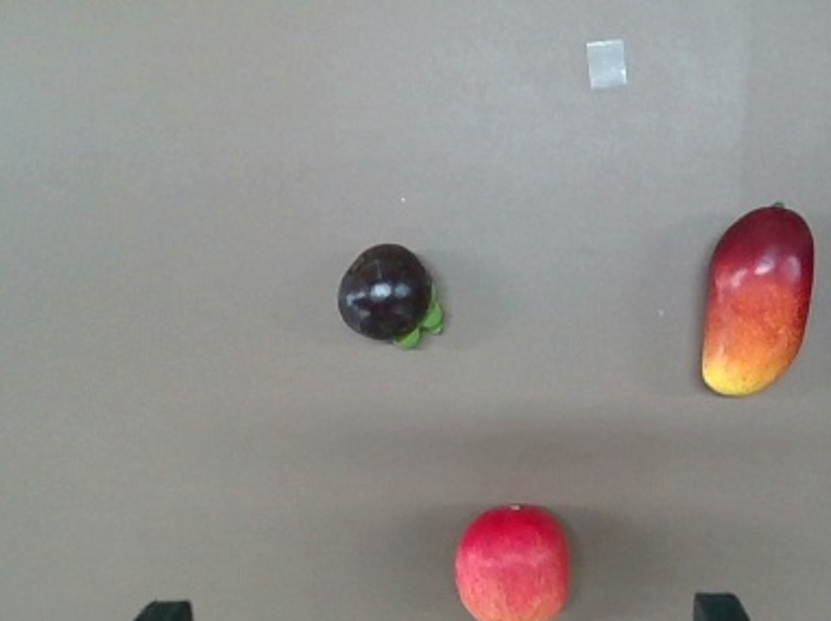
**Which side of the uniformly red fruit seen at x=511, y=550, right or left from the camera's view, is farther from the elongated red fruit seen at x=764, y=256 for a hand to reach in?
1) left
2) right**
1) left

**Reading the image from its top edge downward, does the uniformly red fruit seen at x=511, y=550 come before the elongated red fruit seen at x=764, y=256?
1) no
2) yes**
1) no

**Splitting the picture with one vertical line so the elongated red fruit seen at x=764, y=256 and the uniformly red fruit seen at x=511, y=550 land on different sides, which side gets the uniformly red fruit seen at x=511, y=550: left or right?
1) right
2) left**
2) left

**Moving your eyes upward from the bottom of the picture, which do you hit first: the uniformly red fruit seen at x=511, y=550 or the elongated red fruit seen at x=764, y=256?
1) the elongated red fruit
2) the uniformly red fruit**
2) the uniformly red fruit

